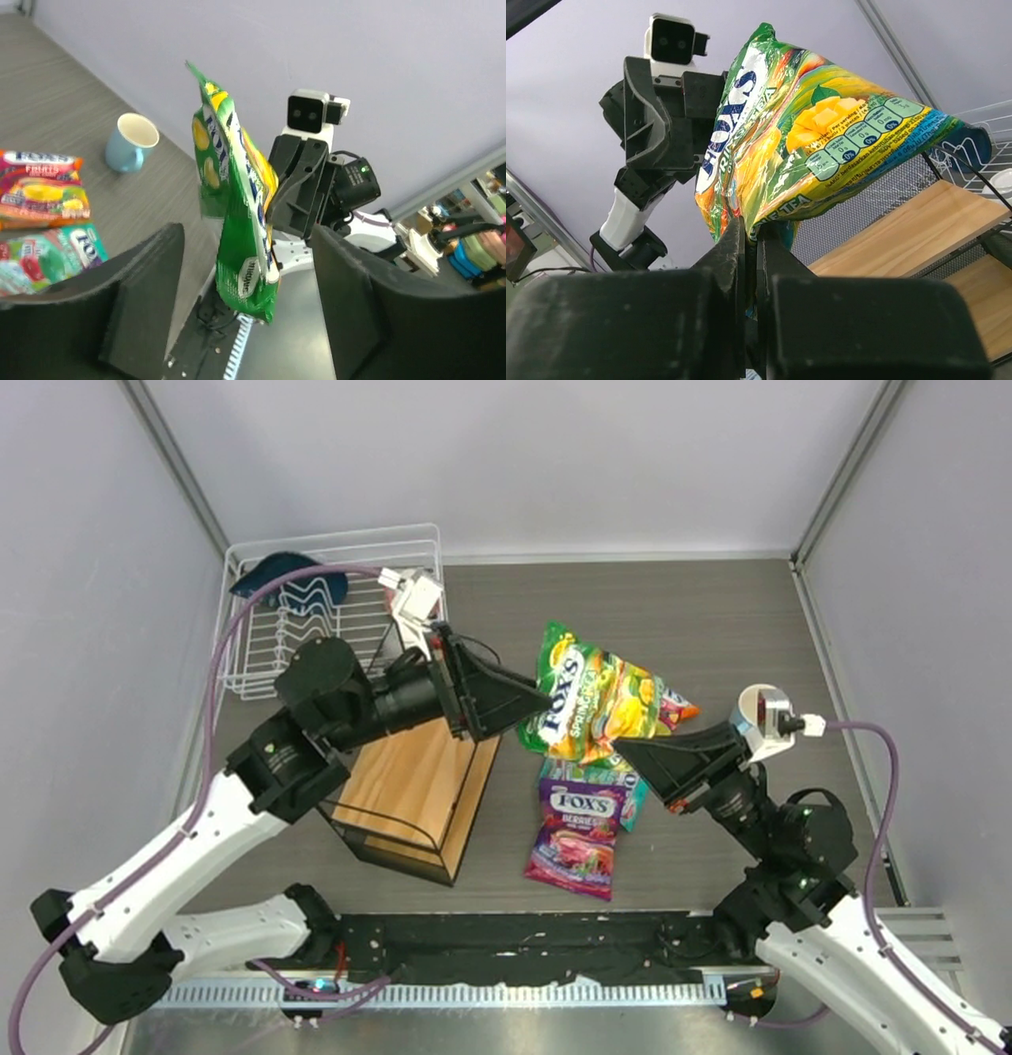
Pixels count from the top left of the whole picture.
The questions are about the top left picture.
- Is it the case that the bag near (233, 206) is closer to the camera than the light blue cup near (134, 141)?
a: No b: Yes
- b: Yes
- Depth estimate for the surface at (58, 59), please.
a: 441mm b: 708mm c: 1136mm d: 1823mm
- b: 708mm
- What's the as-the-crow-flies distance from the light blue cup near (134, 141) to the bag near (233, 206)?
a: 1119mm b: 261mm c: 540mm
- c: 540mm
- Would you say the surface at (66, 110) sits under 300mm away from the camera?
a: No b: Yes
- a: No
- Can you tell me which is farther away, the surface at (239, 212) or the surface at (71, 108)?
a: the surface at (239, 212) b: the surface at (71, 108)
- b: the surface at (71, 108)
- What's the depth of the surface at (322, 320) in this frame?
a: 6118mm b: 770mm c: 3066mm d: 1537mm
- b: 770mm
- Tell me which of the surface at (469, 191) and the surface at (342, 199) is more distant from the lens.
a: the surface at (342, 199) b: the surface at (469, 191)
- b: the surface at (469, 191)
